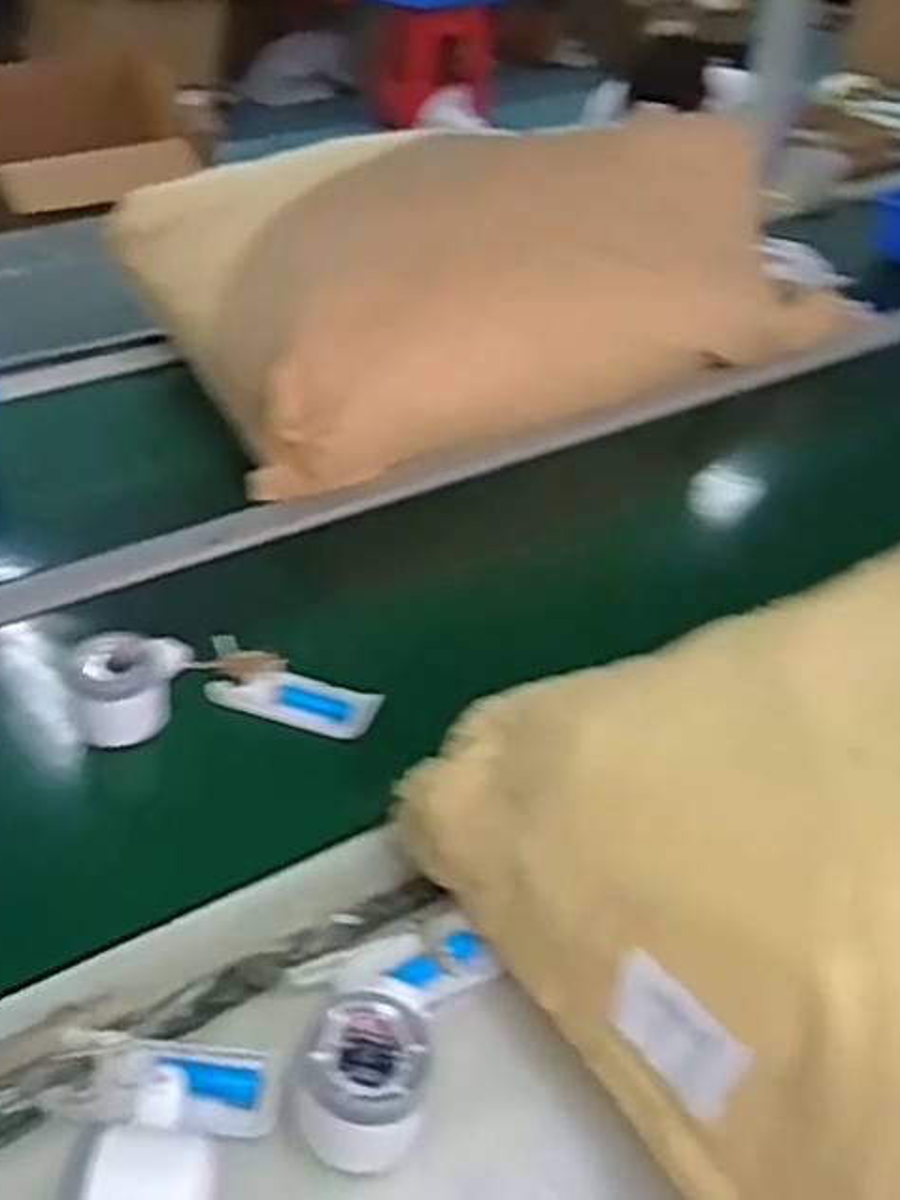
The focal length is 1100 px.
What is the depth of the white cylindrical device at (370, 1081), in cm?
49.8
